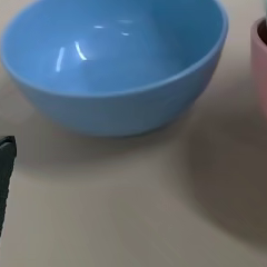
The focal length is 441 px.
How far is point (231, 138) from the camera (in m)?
0.237
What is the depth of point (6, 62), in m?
0.229
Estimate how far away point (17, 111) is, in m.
0.281
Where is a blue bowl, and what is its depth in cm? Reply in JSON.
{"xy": [113, 55], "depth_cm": 29.4}
